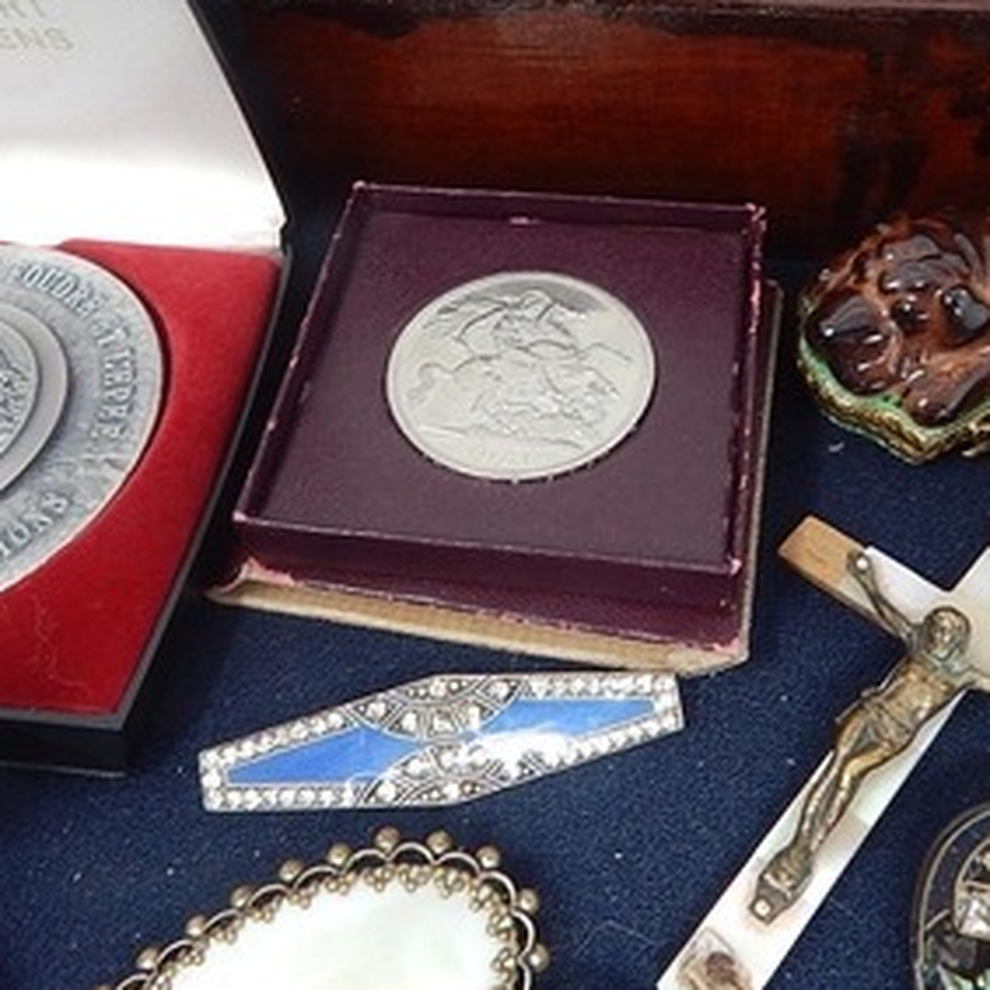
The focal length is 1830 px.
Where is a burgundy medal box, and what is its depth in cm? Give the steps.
Pixel: (557, 522)
Edges: (250, 474), (760, 390)
Apparent span = √((760 - 250)² + (474 - 390)²) = 517 px
Physical span ≈ 7.2 cm
Distance = focal length × physical span / apparent span = 1830 × 7.2 / 517 = 25.5 cm
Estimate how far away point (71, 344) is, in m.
0.272
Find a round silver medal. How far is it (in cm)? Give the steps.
Pixel: (519, 376)
Edges: (390, 390), (652, 362)
Apparent span = √((652 - 390)² + (390 - 362)²) = 263 px
Physical span ≈ 3.8 cm
Distance = focal length × physical span / apparent span = 1830 × 3.8 / 263 = 26.4 cm
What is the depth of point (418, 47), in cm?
27.6
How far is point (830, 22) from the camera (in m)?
0.260
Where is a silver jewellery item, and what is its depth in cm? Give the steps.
Pixel: (439, 739)
Edges: (201, 781), (676, 697)
Apparent span = √((676 - 201)² + (781 - 697)²) = 482 px
Physical span ≈ 6.7 cm
Distance = focal length × physical span / apparent span = 1830 × 6.7 / 482 = 25.4 cm
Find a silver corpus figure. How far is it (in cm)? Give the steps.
Pixel: (893, 729)
Edges: (753, 914), (970, 624)
Apparent span = √((970 - 753)² + (914 - 624)²) = 362 px
Physical span ≈ 4.8 cm
Distance = focal length × physical span / apparent span = 1830 × 4.8 / 362 = 24.3 cm
